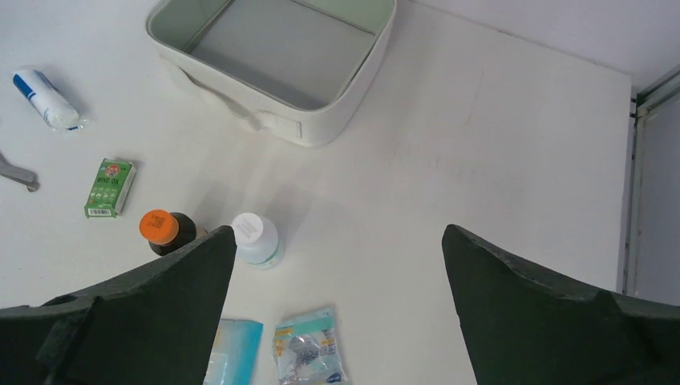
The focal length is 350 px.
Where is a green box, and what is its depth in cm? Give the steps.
Pixel: (116, 172)
Edge pixels: (100, 217), (120, 161)
Size in pixels = sqrt((120 - 100)**2 + (217 - 161)**2) = 59 px
Physical size ~ 6.7 cm
Depth = focal length * physical size / size in pixels = 350 * 6.7 / 59 = 39.7 cm
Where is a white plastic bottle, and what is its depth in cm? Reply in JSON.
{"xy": [256, 234], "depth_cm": 30.1}
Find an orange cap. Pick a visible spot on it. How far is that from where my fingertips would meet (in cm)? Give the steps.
Where the fingertips would meet: pixel (338, 232), depth ~ 14.9 cm
Orange cap: pixel (159, 224), depth ~ 29.8 cm
Ahead = object depth - fingertip depth = 29.8 - 14.9 = 14.9 cm
Right of the fingertips ~ -15.8 cm
Down from the fingertips ~ 1.1 cm
Straight-line distance = sqrt(ahead**2 + right**2 + down**2) = sqrt(14.9**2 + (-15.8)**2 + 1.1**2) = 21.7 cm
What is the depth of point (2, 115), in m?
0.43
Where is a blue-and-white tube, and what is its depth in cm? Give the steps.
Pixel: (53, 107)
Edge pixels: (19, 70), (73, 129)
Size in pixels = sqrt((73 - 19)**2 + (129 - 70)**2) = 80 px
Physical size ~ 9.6 cm
Depth = focal length * physical size / size in pixels = 350 * 9.6 / 80 = 42.0 cm
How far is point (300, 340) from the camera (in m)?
0.35
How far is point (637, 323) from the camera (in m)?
0.05
